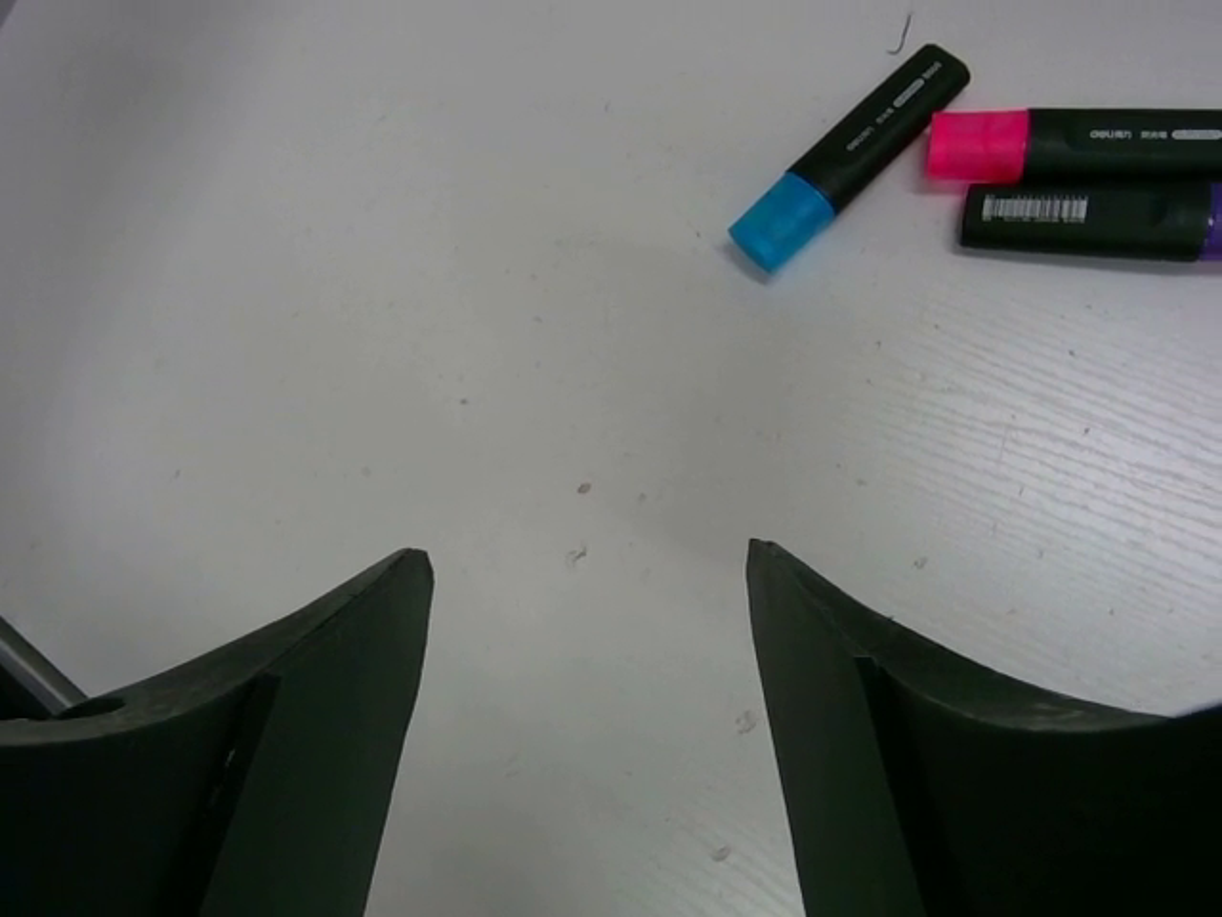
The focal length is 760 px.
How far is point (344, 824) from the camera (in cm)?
10.1
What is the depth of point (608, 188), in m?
0.329
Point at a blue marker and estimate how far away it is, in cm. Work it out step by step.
Position in the image: (863, 144)
Opposite edges: (748, 255), (951, 56)
Size in pixels = √((951 - 748)² + (255 - 56)²) = 284 px
Actual size ≈ 10.5 cm
Depth = focal length × actual size / size in pixels = 760 × 10.5 / 284 = 28.1 cm
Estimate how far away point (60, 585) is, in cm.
38.8
